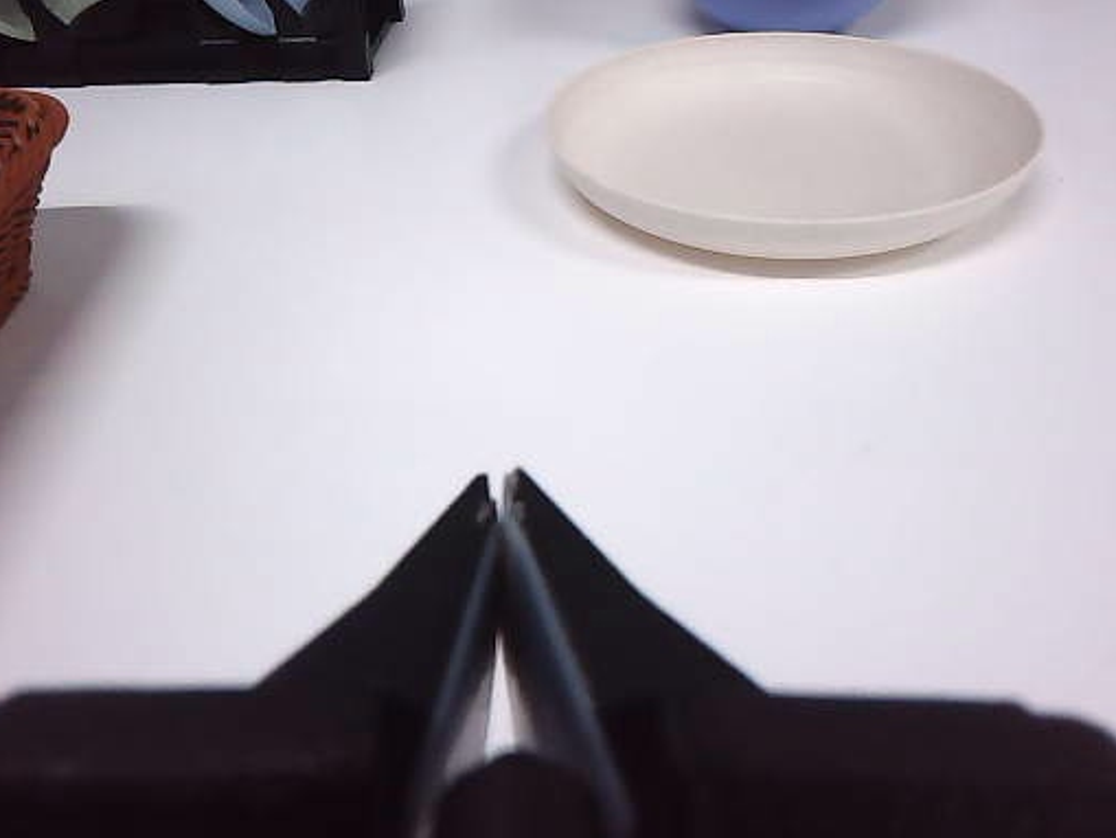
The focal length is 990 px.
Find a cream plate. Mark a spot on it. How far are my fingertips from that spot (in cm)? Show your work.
Where the fingertips would meet: at (509, 546), depth ≈ 12.3 cm
Cream plate: at (750, 145), depth ≈ 45.3 cm
Forward = object depth − fingertip depth = 45.3 − 12.3 = 33.0 cm
Right of the fingertips ≈ 11.3 cm
Down from the fingertips ≈ -10.4 cm
Distance = √(forward² + right² + down²) = √(33.0² + 11.3² + (-10.4)²) = 36.4 cm
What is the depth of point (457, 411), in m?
0.32
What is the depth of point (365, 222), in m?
0.43
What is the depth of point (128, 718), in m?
0.06
